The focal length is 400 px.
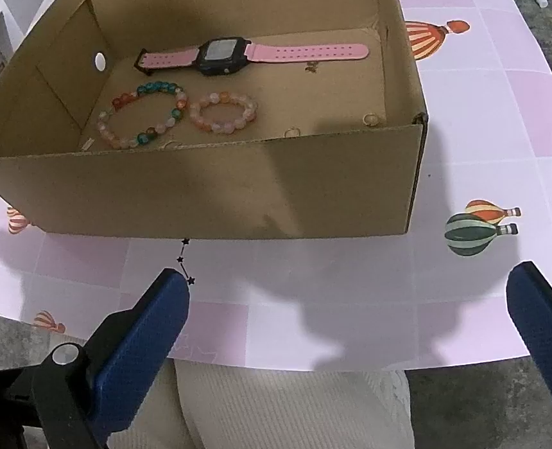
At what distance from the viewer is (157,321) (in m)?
0.096

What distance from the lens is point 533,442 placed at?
0.537m

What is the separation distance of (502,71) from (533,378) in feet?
1.957

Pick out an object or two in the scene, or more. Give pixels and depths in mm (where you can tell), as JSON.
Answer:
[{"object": "small pink-orange bead bracelet", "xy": [223, 114]}, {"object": "open cardboard box", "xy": [196, 187], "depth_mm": 208}, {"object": "large multicolour bead bracelet", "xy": [142, 115]}, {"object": "pink-strapped watch", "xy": [221, 54], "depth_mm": 338}, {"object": "pink table", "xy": [510, 136], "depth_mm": 255}]

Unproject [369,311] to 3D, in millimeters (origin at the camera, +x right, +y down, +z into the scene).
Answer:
(54, 54, 231)

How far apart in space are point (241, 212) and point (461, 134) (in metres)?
0.172

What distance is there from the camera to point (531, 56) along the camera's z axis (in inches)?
11.12

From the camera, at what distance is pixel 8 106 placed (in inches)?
10.03

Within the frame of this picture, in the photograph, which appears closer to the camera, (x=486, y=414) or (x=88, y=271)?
(x=88, y=271)

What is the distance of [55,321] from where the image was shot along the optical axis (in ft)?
0.905

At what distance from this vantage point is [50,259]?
0.301m

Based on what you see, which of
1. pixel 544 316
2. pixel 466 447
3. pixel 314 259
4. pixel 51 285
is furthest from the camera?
pixel 466 447

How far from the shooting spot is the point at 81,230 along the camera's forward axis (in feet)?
0.960

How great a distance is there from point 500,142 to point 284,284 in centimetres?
18.7

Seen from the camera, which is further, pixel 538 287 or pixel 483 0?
pixel 483 0

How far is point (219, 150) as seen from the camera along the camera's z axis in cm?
17.4

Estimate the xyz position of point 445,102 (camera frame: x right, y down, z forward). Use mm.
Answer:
(133, -95, 280)

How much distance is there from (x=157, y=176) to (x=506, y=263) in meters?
0.213
